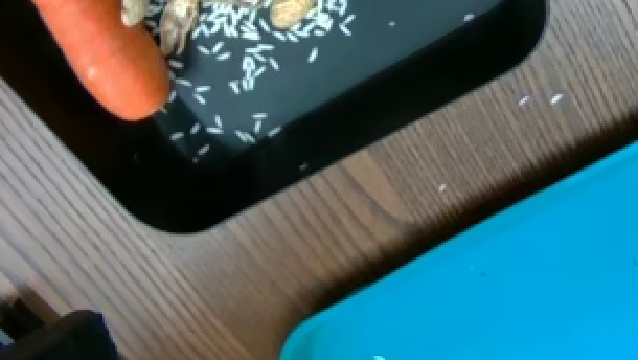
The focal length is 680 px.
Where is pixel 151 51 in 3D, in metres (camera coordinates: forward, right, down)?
(0.278, -0.064, -0.051)

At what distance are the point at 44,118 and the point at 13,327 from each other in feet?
0.51

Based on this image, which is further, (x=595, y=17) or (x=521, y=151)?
(x=521, y=151)

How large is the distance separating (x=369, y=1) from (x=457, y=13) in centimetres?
3.6

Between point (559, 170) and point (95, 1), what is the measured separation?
20.3cm

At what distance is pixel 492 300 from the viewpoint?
338 millimetres

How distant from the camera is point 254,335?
37.9cm

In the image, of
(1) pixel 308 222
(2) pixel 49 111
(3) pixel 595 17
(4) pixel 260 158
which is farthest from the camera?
(1) pixel 308 222

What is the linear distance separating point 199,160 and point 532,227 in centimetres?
15.5

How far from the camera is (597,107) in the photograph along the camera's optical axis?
0.907 ft

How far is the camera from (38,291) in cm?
38.4

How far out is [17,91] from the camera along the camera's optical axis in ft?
0.90

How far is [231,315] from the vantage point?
37.3 centimetres

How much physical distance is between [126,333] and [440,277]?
17.1cm

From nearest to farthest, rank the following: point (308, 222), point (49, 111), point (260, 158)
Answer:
1. point (49, 111)
2. point (260, 158)
3. point (308, 222)

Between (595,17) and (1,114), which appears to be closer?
(595,17)

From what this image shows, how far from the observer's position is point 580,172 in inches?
10.99

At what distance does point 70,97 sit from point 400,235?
155 millimetres

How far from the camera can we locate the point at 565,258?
0.32 meters

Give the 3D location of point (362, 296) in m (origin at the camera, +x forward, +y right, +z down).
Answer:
(0.334, 0.022, 0.055)

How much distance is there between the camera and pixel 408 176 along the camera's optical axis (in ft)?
1.02

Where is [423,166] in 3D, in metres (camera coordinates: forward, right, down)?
(0.306, 0.048, -0.006)
